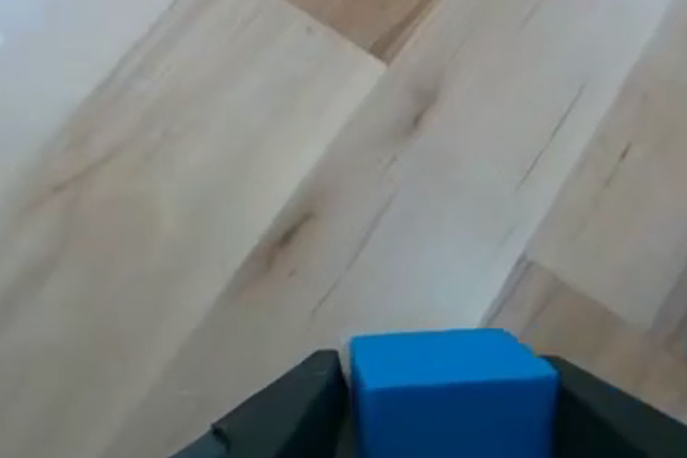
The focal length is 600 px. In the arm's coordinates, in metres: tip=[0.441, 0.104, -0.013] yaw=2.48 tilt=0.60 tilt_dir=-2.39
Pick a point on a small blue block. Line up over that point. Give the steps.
Small blue block: at (452, 434)
Going straight down, the gripper lands at: (444, 386)
Offset right in the image: about -0.003 m
Offset up in the image: about -0.009 m
Image right, in the arm's axes = (cos(yaw), sin(yaw)) = (cos(2.48), sin(2.48)) = (-0.789, 0.614)
Image up, in the arm's axes = (-sin(yaw), cos(yaw)) = (-0.614, -0.789)
Move = offset right * image right + offset up * image up = -0.003 * (-0.789, 0.614) + (-0.009) * (-0.614, -0.789) = (0.008, 0.005) m
Target = tip + move = (0.441, 0.104) + (0.008, 0.005) = (0.449, 0.109) m
Distance to move = sqrt(0.008^2 + 0.005^2) = 0.009 m
Lined up before the move (within 0.02 m)? 0.009 < 0.02, so yes
